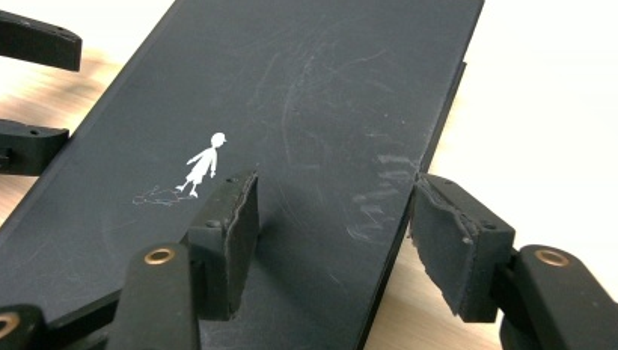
<question>Of the surface at column 351, row 38 and the surface at column 252, row 228, which has the smaller depth?</question>
<answer>The surface at column 252, row 228</answer>
<question>Of the surface at column 253, row 314 and the surface at column 496, row 79, which has the smaller depth?</question>
<answer>The surface at column 253, row 314</answer>
<question>Of the surface at column 109, row 56 and the surface at column 217, row 142, which has the smaller depth?</question>
<answer>The surface at column 217, row 142</answer>
<question>How far is the surface at column 569, row 261 from where the picture was taken?</question>
<answer>0.062 meters</answer>
<question>Length of the straight line joining the surface at column 569, row 261 and the surface at column 109, row 56?</question>
<answer>0.261 meters</answer>
<question>How much distance lies between the surface at column 496, row 79 and the surface at column 252, row 228, point to point?</question>
<answer>0.141 meters</answer>
